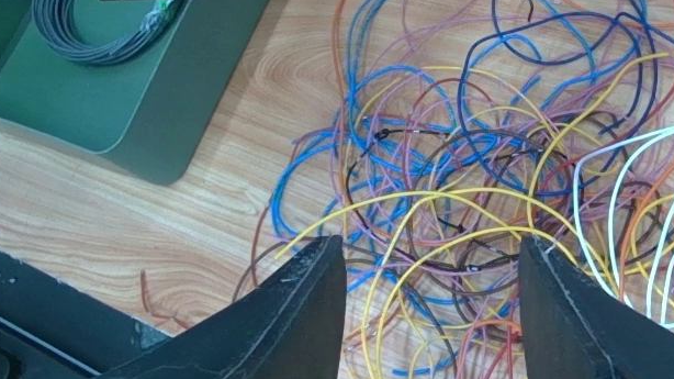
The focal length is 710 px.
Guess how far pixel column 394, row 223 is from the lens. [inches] 14.7
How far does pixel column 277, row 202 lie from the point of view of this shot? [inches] 16.0
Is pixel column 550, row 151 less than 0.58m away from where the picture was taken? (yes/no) yes
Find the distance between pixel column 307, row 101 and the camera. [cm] 42.3
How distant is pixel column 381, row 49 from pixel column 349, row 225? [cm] 10.7
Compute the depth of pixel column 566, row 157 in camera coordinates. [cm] 34.3
